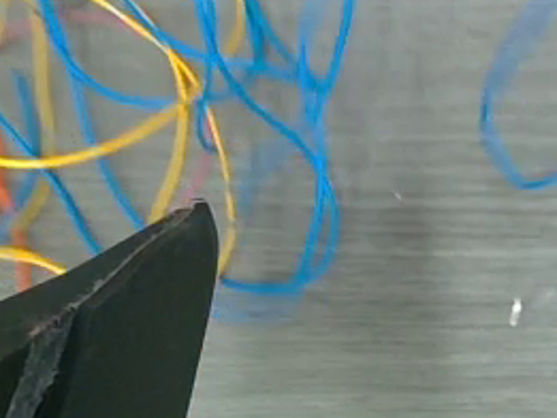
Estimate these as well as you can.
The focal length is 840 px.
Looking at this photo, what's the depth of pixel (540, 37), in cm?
26.8
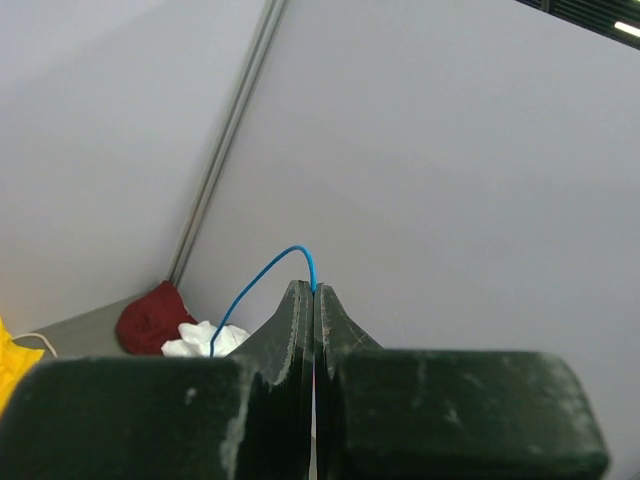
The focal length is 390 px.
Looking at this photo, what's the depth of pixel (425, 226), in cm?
74.5
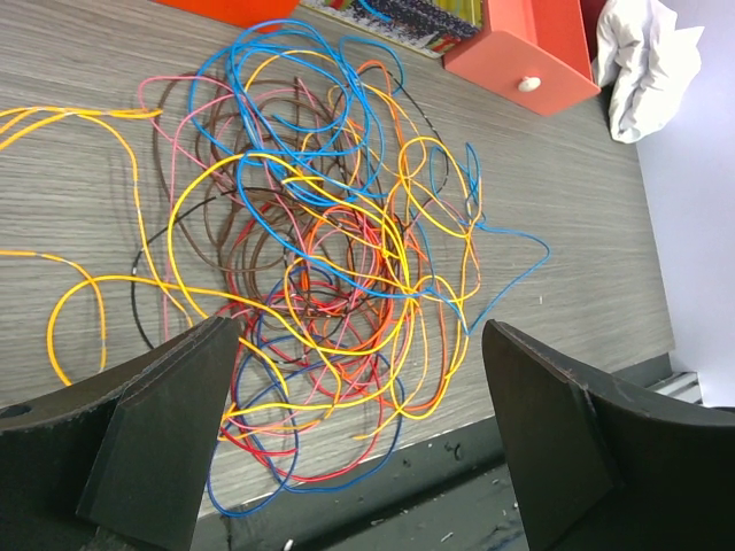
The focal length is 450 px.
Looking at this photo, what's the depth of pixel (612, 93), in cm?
63.6
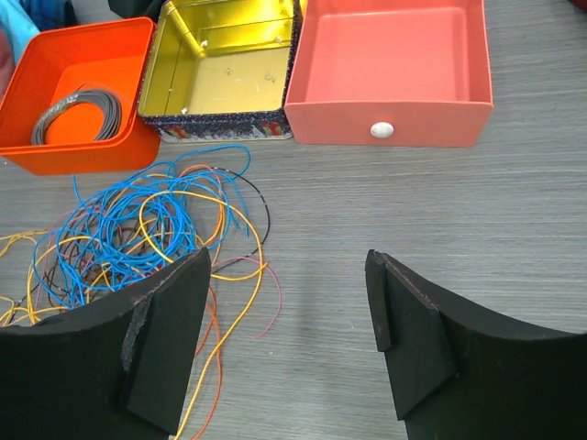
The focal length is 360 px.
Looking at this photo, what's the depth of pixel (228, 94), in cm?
43.4
